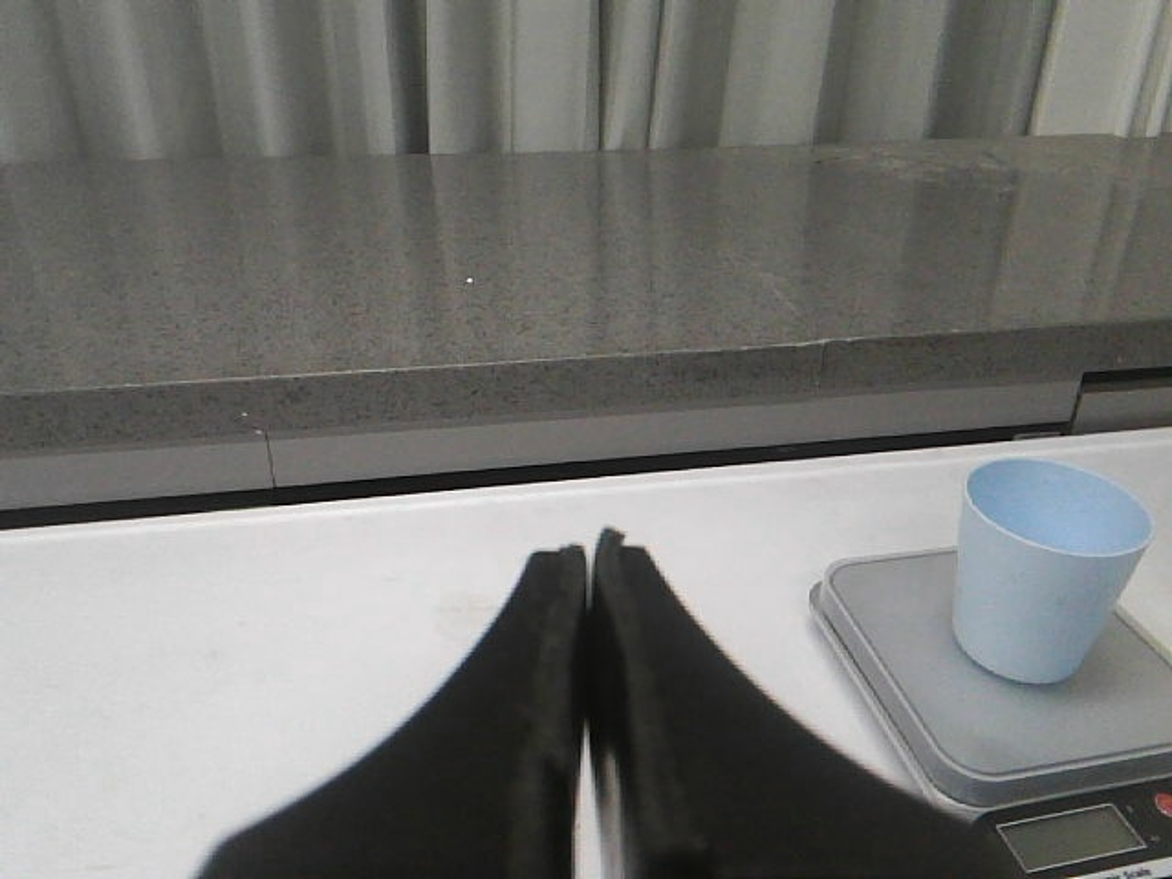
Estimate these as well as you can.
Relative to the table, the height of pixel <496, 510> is 0.0 inches.
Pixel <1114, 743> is 1.5 inches above the table.
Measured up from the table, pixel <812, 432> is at 0.6 inches.
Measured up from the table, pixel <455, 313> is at 3.7 inches.
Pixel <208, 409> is 3.0 inches above the table.
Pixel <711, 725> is 11.2 inches above the table.
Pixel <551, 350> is 3.7 inches above the table.
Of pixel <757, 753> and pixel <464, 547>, pixel <464, 547> is lower.
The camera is 13.5 inches above the table.
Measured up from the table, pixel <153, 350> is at 3.7 inches.
